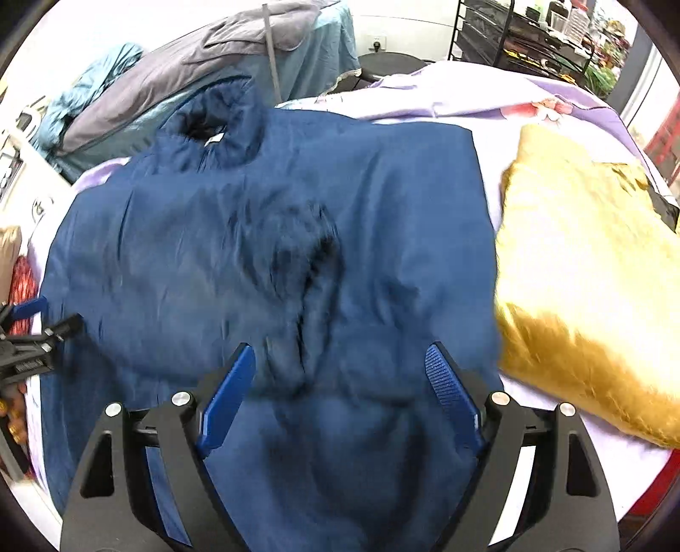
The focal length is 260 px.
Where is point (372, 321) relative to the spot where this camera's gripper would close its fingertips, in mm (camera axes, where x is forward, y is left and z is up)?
(32, -21, 9)

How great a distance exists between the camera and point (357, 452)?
14.7cm

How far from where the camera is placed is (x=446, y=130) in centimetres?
20.0

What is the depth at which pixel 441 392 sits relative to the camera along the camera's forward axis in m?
0.093

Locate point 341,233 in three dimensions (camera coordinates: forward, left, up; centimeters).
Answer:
(18.6, -0.3, 3.1)

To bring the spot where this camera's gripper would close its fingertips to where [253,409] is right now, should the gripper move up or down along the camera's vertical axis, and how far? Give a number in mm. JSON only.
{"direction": "down", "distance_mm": 62}

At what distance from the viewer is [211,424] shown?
0.066 meters

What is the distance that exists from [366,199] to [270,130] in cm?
14.6

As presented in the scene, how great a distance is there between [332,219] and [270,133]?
0.137 meters

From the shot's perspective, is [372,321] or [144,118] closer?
[372,321]

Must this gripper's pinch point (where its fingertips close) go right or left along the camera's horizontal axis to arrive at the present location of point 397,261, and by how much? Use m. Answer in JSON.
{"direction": "right", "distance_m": 0.037}

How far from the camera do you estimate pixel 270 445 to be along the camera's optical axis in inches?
6.17

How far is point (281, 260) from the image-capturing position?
189 mm

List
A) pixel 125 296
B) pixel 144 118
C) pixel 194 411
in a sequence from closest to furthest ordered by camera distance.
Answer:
pixel 194 411 → pixel 125 296 → pixel 144 118

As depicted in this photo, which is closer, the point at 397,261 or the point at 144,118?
the point at 397,261

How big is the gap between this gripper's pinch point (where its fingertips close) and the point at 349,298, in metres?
0.049

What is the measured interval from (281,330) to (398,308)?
79 millimetres

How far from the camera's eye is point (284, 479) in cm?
14.3

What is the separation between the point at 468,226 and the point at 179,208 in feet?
0.783

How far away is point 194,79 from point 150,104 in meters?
0.240

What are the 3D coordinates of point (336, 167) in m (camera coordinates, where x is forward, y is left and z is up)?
(0.201, 0.001, 0.089)

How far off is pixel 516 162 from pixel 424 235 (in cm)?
13.1

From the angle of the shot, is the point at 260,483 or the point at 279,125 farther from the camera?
the point at 279,125

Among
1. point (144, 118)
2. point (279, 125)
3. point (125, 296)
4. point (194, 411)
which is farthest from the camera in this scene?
point (144, 118)

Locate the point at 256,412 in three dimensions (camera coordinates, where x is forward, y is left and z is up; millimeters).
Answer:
(169, 60, -101)

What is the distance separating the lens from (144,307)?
184 mm

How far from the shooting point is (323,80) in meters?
0.716
